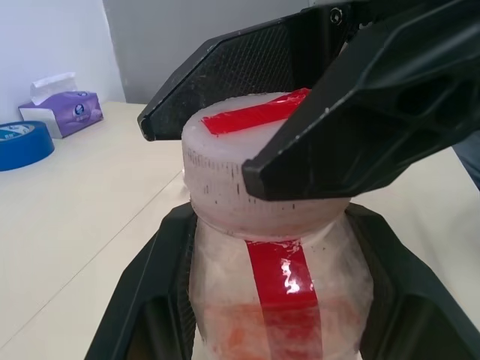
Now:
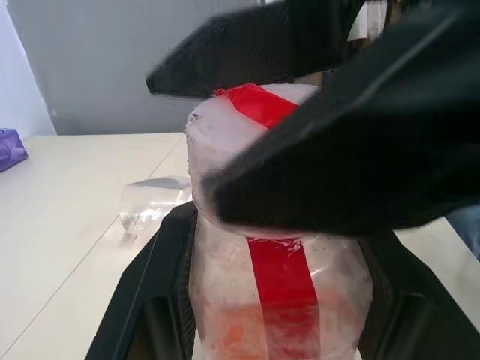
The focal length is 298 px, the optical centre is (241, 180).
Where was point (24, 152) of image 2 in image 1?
[100, 114]
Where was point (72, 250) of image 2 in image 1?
[139, 197]
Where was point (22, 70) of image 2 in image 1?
[103, 41]
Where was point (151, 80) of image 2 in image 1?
moved
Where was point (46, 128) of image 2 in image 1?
[118, 95]
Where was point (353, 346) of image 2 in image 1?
on the gripper
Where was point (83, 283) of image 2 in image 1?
[148, 223]
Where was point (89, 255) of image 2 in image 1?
[153, 202]
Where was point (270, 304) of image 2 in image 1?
moved
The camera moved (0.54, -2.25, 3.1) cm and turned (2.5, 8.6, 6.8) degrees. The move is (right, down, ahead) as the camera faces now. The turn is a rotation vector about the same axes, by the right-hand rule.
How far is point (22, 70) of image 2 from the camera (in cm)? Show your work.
In image 1: (103, 41)
Lens distortion: too large to triangulate
Depth: about 70.0 cm
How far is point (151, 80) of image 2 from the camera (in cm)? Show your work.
In image 1: it moved, so can't triangulate
Depth: about 8.6 cm
